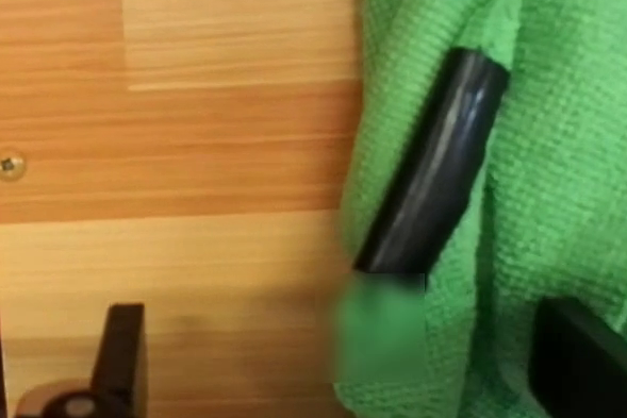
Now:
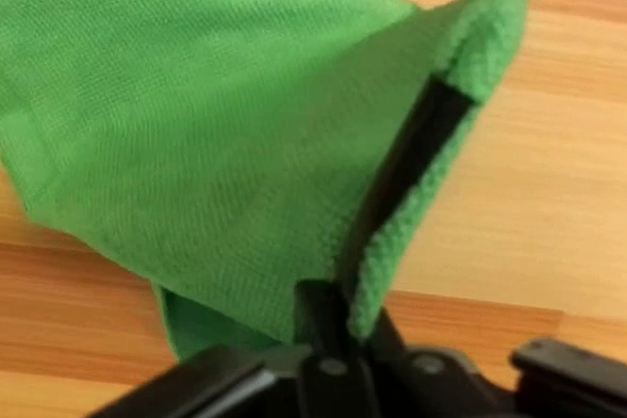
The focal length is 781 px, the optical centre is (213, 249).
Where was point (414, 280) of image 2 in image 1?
out of view
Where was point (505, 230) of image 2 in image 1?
out of view
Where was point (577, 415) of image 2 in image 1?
on the gripper
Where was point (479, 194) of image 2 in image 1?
out of view
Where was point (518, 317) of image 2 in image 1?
out of view
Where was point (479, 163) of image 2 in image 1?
out of view
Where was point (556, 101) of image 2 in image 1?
out of view
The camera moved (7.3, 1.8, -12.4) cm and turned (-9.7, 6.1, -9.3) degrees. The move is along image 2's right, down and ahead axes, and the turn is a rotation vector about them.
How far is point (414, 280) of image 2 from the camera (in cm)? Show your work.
Match in image 1: out of view, so can't triangulate
Depth by eye ≈ 33.6 cm
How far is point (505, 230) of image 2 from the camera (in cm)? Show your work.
Match in image 1: out of view, so can't triangulate
Depth by eye ≈ 33.1 cm
